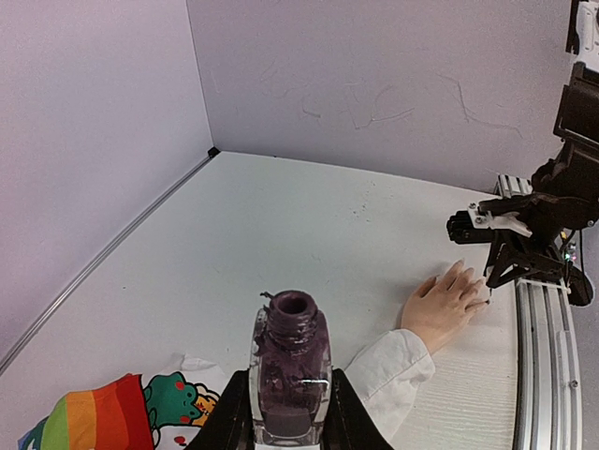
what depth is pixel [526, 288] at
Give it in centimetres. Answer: It's roughly 38.8 cm from the lens.
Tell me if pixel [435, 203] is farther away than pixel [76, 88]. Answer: Yes
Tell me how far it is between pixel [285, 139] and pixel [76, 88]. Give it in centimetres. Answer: roughly 50.2 cm
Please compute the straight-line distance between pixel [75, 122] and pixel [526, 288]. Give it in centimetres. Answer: About 80.8 cm apart.
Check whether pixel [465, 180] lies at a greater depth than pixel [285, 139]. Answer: No
